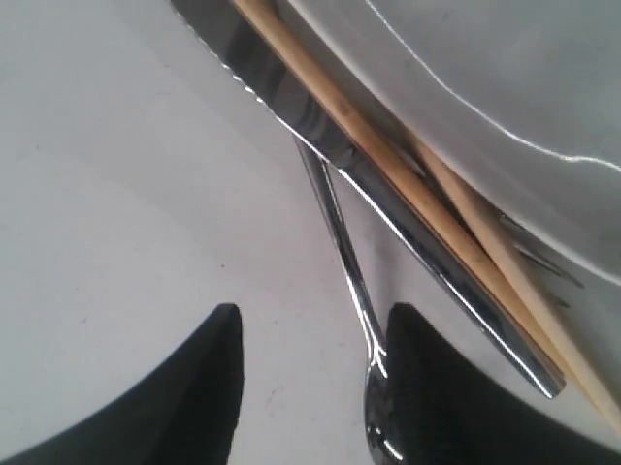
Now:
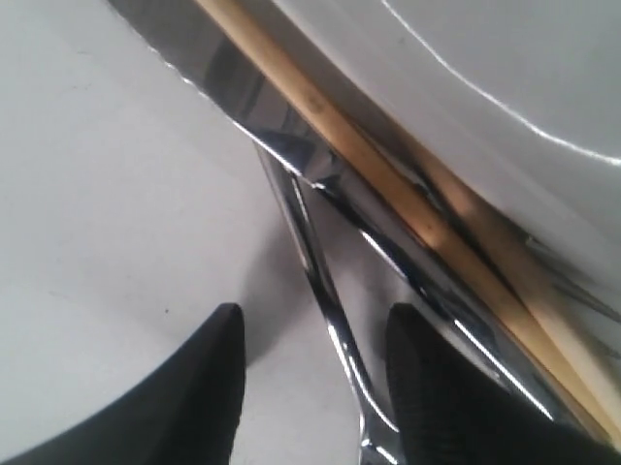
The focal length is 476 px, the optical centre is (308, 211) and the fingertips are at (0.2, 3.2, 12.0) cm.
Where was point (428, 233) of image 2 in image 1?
[423, 207]
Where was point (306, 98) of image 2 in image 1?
[336, 103]
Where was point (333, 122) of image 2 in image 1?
[356, 123]
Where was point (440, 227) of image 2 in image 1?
[433, 203]
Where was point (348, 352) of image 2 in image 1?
[361, 302]
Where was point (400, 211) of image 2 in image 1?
[402, 189]
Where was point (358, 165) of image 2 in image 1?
[374, 155]
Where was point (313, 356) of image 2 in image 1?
[333, 304]
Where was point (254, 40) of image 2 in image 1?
[298, 57]
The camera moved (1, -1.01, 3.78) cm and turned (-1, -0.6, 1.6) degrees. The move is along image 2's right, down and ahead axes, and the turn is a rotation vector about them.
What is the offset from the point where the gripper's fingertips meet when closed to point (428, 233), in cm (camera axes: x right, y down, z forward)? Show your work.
Match in image 1: (423, 207)
Lens distortion: small
Without the rotation = (423, 207) rotated by (1, 0.6, -1.6) degrees = (428, 195)
Disparity in y = 195 - 233 = -38 px
Pixels from centre = 195 - 211 = -16 px
Depth = (focal length · move down - pixels from centre · move ahead) / disparity = (476 · (-1.01) - (-16) · 3.78) / (-38) = (-480.76 - (-60.48)) / (-38) = -420.28 / (-38) = 11.1 cm
Right of the camera = (x - centre x) · depth / focal length = (428 - 308) · 11.1 / 476 = 2.8 cm
Down from the camera = (y - centre y) · depth / focal length = (233 - 211) · 11.1 / 476 = 0.5 cm
From the fingertips = (right, down, depth) - fingertips = (2.8, 0.5, 11.1) - (0.2, 3.2, 12.0) = (2.6, -2.7, -0.9) cm
Between the fingers? no
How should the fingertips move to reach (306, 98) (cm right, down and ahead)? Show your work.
Match in image 1: (336, 103)
Lens distortion: small
Without the rotation = (336, 103) rotated by (1, 0.6, -1.6) degrees = (338, 93)
Disparity in x = 338 - 306 = 32 px
Pixels from centre = 338 - 308 = 30 px
Depth = (focal length · move right - pixels from centre · move ahead) / disparity = (476 · 1 - 30 · 3.78) / 32 = (476 - 113.4) / 32 = 362.6 / 32 = 11.3 cm
Right of the camera = (x - centre x) · depth / focal length = (306 - 308) · 11.3 / 476 = 0.0 cm
Down from the camera = (y - centre y) · depth / focal length = (98 - 211) · 11.3 / 476 = -2.7 cm
From the fingertips = (right, down, depth) - fingertips = (0.0, -2.7, 11.3) - (0.2, 3.2, 12.0) = (-0.2, -5.9, -0.7) cm
Between the fingers? no
